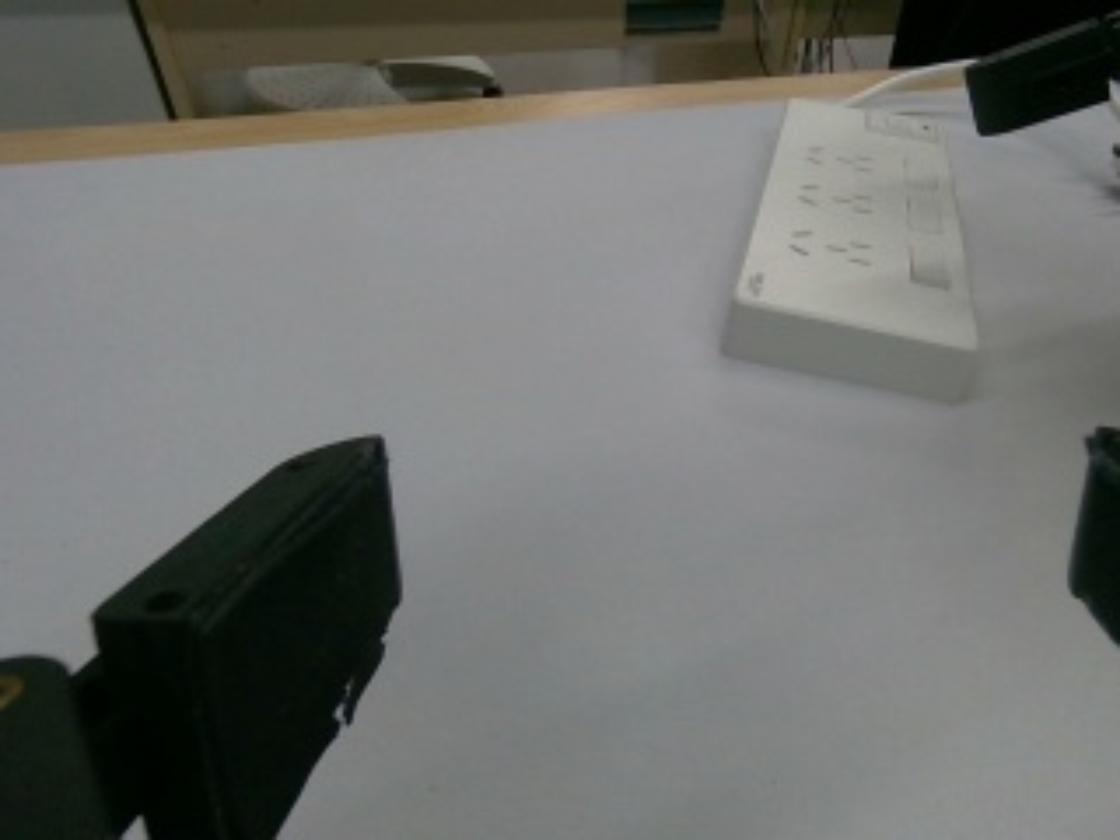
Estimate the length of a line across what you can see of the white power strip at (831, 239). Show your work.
Physical size ≈ 8.2 cm
Edge pixels: (757, 224), (963, 266)
Apparent size = √((963 − 757)² + (266 − 224)²) = 210 px
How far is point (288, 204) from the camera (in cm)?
33.2
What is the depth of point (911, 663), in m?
0.191
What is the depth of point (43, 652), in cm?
17.2
